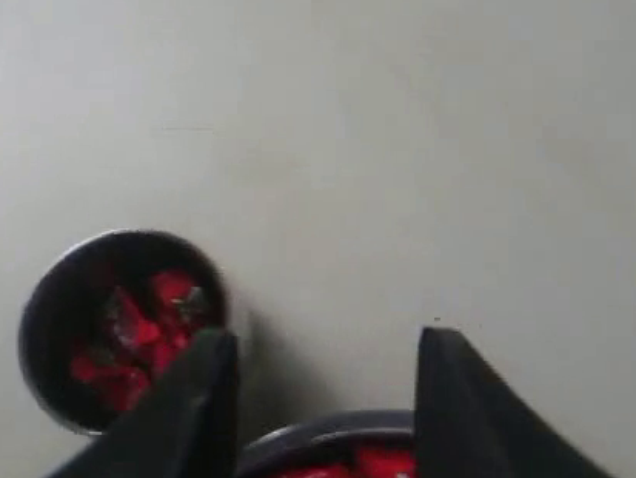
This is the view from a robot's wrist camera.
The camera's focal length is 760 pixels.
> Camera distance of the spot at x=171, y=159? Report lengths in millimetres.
338 mm
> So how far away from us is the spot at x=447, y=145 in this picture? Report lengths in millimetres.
339 mm
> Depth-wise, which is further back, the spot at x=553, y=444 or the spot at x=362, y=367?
the spot at x=362, y=367
